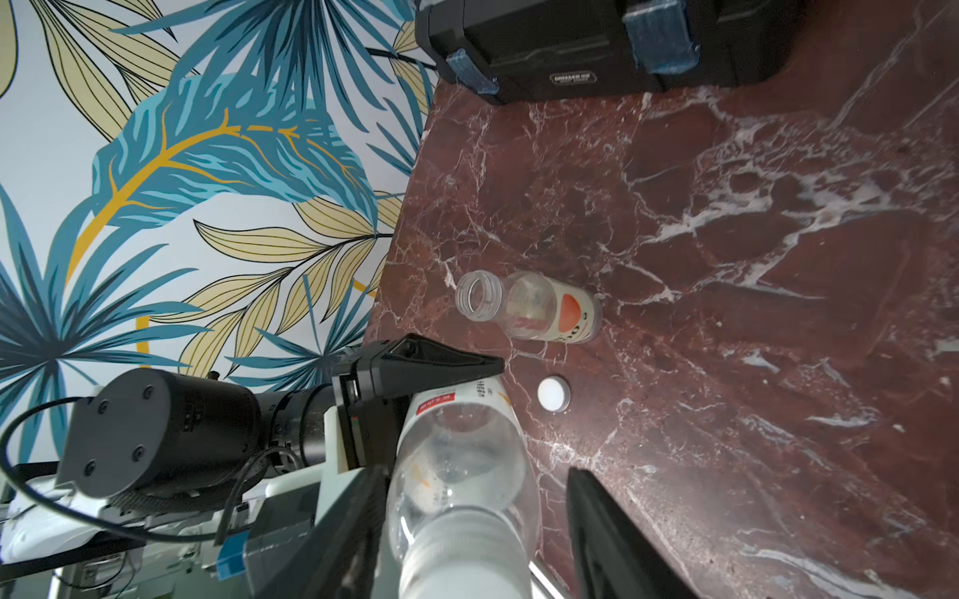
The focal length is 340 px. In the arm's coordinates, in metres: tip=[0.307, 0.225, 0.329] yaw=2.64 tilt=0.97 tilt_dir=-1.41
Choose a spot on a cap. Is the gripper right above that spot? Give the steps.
Cap: at (462, 563)
Going straight down, the gripper lands at: (695, 416)
Error right in the picture ≈ -0.003 m
Error up in the picture ≈ -0.018 m
Picture right, in the arm's axes = (cos(yaw), sin(yaw)) = (cos(2.64), sin(2.64)) = (-0.877, 0.481)
Picture up, in the arm's axes = (-sin(yaw), cos(yaw)) = (-0.481, -0.877)
Move = error right · picture right + error up · picture up = -0.003 · (-0.877, 0.481) + (-0.018) · (-0.481, -0.877) = (0.011, 0.014) m
Target = tip + move = (0.307, 0.225) + (0.011, 0.014) = (0.318, 0.239) m
Length of the move = √(0.011² + 0.014²) = 0.018 m
Lined up (within 0.02 m)? 0.018 < 0.02, so yes
